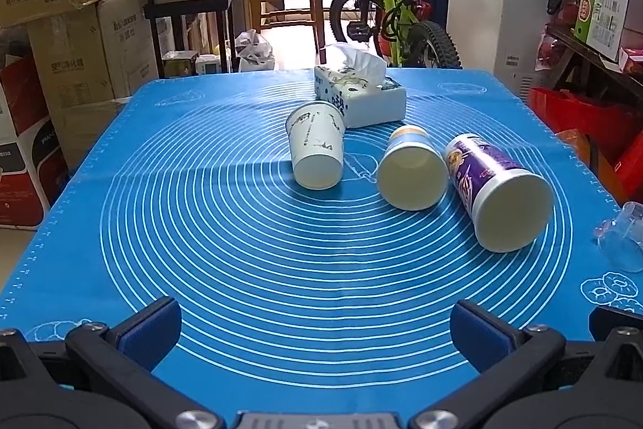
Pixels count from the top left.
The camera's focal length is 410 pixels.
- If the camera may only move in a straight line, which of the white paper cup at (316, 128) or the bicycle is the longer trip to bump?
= the bicycle
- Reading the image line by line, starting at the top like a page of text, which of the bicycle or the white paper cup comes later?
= the white paper cup
